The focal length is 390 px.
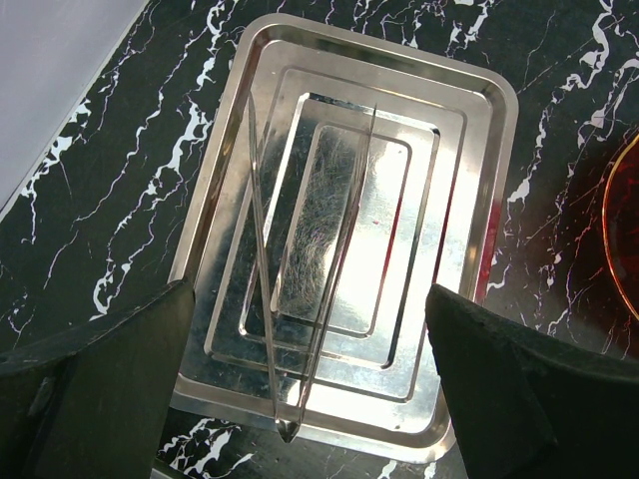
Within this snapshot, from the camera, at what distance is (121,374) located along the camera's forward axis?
0.310ft

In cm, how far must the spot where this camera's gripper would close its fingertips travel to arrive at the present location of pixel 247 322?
18.8

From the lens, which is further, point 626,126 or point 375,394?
point 626,126

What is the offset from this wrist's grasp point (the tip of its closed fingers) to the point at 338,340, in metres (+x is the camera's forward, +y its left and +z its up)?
(0.177, -0.024, -0.063)

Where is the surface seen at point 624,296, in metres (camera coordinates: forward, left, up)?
(0.309, -0.250, -0.044)

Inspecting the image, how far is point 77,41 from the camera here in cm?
34.4

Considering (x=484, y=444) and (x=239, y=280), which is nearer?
(x=484, y=444)

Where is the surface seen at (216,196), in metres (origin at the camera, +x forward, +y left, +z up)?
(0.335, 0.082, 0.040)

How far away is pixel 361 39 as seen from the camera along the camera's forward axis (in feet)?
1.171

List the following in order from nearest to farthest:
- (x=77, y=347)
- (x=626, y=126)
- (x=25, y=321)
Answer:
(x=77, y=347)
(x=25, y=321)
(x=626, y=126)

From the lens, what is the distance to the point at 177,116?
13.47 inches

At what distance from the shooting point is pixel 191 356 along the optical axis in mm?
318

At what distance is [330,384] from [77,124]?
0.311m

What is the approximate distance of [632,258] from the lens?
349 mm

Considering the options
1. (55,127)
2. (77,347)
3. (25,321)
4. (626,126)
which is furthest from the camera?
(626,126)

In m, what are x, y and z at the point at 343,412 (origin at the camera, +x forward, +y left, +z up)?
(0.319, -0.026, -0.140)

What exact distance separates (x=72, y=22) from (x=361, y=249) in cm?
31.9

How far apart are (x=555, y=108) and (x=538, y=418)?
1.258ft

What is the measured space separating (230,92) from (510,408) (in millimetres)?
327

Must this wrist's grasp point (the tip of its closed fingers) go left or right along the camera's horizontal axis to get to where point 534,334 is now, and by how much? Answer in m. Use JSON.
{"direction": "right", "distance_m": 0.056}

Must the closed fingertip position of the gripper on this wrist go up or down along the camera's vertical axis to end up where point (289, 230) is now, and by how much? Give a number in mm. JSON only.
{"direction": "up", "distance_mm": 29}

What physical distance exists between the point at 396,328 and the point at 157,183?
0.239 meters

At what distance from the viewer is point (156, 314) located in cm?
11.5

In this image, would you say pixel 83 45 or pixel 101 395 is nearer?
pixel 101 395

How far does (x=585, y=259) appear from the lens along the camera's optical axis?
35.0 cm

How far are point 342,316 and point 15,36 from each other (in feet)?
1.097

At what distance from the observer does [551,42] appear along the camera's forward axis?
0.376 metres
